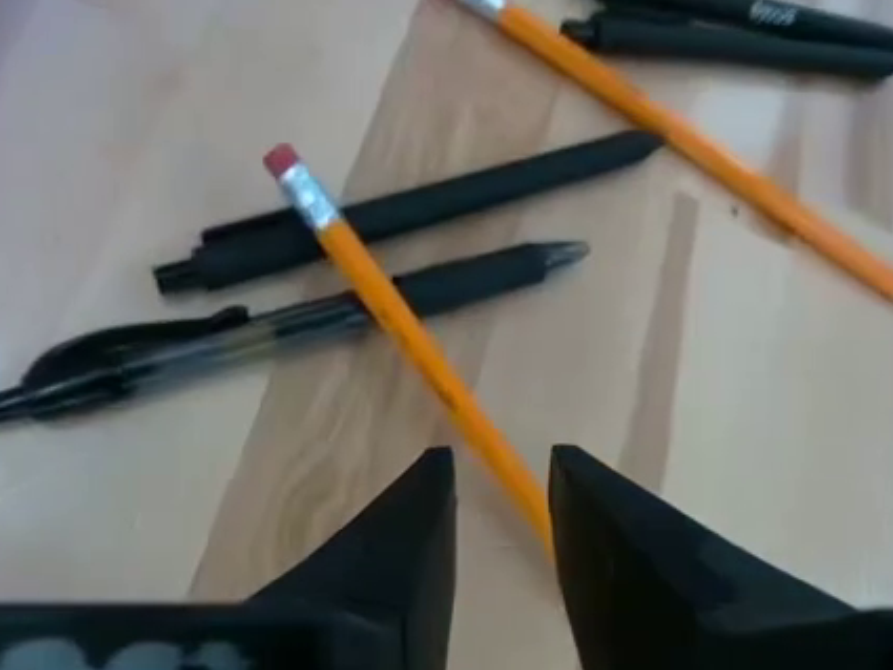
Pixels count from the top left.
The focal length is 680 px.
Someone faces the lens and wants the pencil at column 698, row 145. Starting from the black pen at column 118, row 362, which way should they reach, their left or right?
left
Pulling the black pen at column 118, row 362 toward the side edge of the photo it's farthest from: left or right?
right
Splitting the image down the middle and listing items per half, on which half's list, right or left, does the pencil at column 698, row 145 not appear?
left
